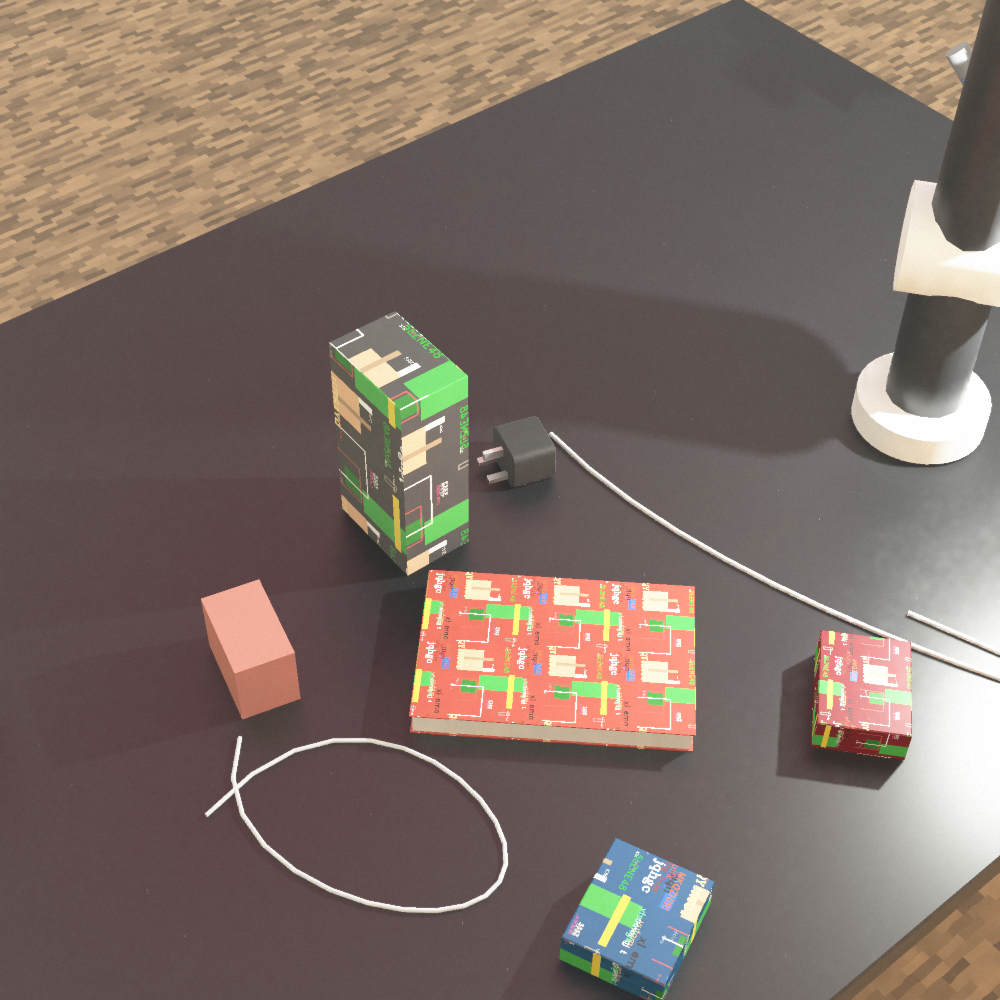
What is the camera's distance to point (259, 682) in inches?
46.42

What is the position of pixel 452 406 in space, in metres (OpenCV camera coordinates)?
(-0.035, -0.068, 1.202)

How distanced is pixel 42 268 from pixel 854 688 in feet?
5.694

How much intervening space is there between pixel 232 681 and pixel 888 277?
0.756 metres

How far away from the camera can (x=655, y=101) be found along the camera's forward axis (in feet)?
5.779

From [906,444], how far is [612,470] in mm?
245

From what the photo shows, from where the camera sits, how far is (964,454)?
1.388 metres

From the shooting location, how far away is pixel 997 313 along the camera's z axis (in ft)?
5.007

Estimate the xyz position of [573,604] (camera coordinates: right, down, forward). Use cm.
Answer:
(5.6, 7.9, 125.2)

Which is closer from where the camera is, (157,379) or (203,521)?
(203,521)

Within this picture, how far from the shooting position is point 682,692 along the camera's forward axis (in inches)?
47.08

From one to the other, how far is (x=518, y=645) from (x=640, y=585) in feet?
0.365

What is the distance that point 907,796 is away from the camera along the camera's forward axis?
116.1 centimetres

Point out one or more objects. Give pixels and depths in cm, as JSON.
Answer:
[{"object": "book", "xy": [556, 661], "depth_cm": 121.4}, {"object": "charger", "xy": [521, 453], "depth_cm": 134.1}]

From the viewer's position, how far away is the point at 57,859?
1.118m

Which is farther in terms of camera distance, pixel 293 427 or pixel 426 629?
pixel 293 427

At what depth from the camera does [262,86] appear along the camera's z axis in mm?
2903

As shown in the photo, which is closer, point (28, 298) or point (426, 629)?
point (426, 629)
